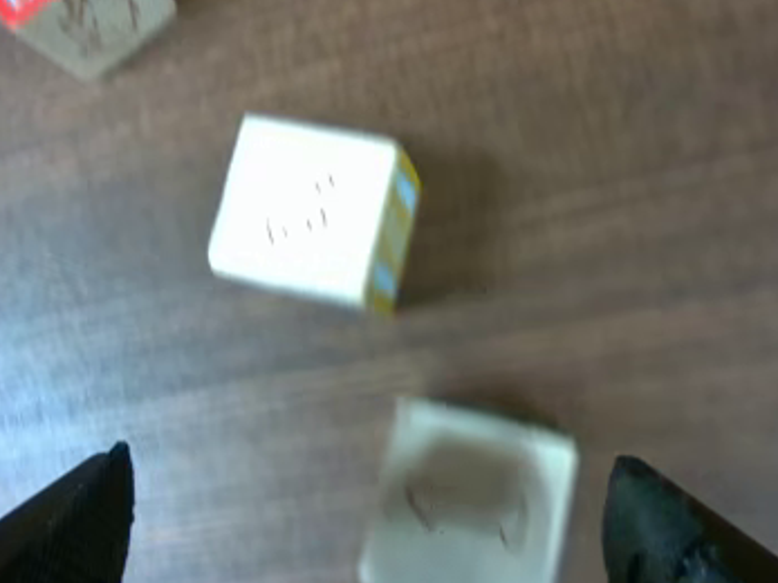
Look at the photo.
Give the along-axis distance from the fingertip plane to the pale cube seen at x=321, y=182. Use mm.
roughly 54 mm
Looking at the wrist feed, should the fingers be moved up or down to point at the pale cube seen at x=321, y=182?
up
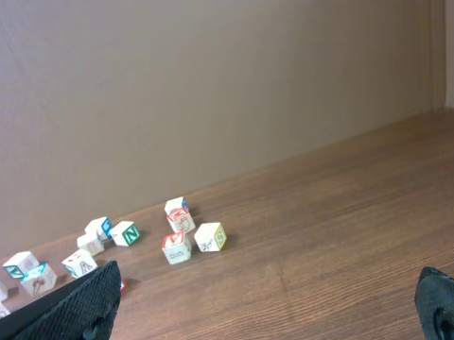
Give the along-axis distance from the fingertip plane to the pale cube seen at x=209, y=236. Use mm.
roughly 275 mm
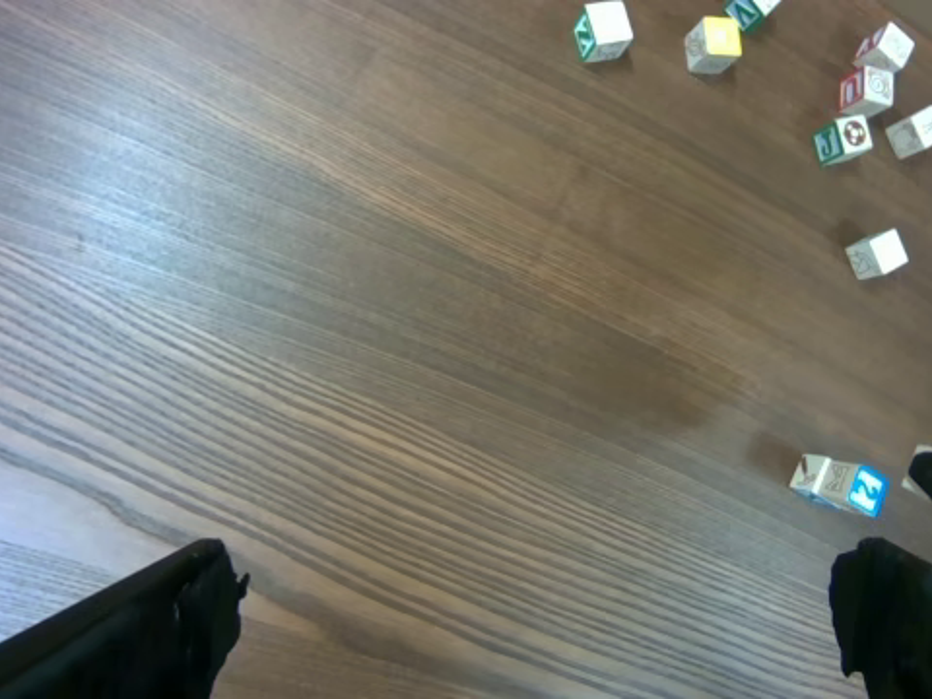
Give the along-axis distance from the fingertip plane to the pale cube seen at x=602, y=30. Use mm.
roughly 438 mm
